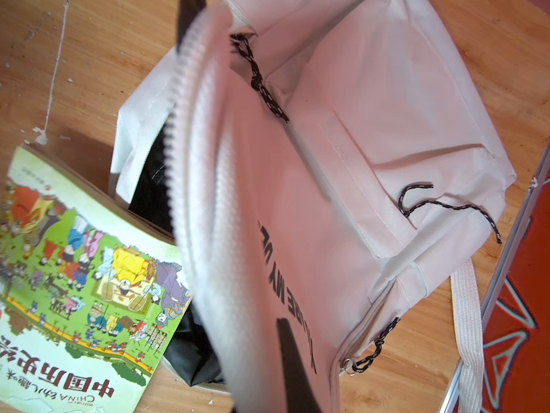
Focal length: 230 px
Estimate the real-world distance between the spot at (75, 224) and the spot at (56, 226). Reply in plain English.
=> Around 19 millimeters.
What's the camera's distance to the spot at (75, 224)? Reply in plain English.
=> It's about 195 millimeters away.
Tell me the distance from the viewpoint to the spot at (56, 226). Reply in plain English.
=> Its depth is about 198 millimeters.
